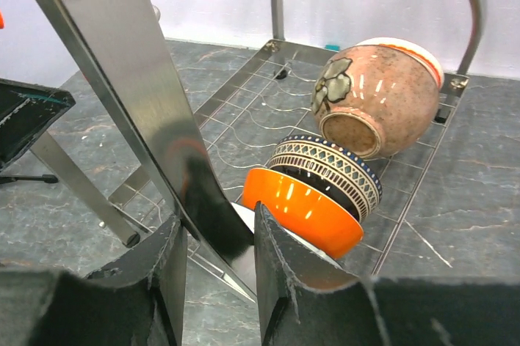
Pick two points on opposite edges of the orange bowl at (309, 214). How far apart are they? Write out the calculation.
Physical size: about 10.5 cm
Edges: (246, 178), (357, 242)
Apparent size = sqrt((357 - 246)^2 + (242 - 178)^2) = 128 px
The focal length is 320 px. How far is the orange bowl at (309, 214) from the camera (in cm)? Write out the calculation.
Distance from the camera = focal length * physical size / apparent size = 320 * 10.5 / 128 = 26.2 cm
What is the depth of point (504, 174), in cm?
37.6
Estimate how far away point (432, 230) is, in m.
0.350
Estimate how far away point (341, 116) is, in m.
0.308
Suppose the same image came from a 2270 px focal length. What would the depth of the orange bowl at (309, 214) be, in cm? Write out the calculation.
Distance from the camera = focal length * physical size / apparent size = 2270 * 10.5 / 128 = 186.2 cm
